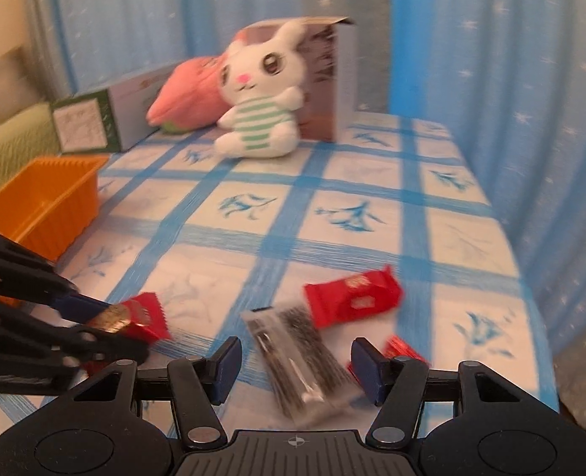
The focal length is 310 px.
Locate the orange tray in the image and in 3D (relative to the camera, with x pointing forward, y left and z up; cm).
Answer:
[44,199], at (37.5, 38.3, 7.1)

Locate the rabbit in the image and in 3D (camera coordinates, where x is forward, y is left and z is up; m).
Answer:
[265, 100], at (0.362, 0.033, 0.170)

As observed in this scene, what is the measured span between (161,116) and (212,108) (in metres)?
0.089

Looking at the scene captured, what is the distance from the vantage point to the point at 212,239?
11.38 inches

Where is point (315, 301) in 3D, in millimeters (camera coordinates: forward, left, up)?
(214, -16, -44)

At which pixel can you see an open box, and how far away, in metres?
(337, 78), 0.394 metres

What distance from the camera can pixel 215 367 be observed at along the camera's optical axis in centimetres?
9.5

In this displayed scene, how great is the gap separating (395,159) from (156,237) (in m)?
0.315

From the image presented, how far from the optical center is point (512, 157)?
494 millimetres

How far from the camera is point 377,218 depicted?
30.0 cm

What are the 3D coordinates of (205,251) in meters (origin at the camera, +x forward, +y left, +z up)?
(0.277, 0.078, -0.012)

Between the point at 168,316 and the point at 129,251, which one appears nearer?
the point at 168,316

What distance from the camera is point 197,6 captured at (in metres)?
0.651

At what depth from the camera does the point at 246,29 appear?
0.394 metres

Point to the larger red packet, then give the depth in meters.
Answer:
[354, 300], 0.205 meters

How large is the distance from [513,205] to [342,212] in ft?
1.516

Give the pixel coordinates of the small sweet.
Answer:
(402, 350)

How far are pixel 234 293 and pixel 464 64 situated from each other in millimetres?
569

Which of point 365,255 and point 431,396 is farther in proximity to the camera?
point 365,255

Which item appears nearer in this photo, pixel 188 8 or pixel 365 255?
pixel 365 255

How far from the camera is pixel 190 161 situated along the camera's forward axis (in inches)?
16.83

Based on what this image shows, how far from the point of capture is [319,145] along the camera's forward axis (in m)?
0.442

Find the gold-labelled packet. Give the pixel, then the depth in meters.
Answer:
[137,319], 0.168 meters
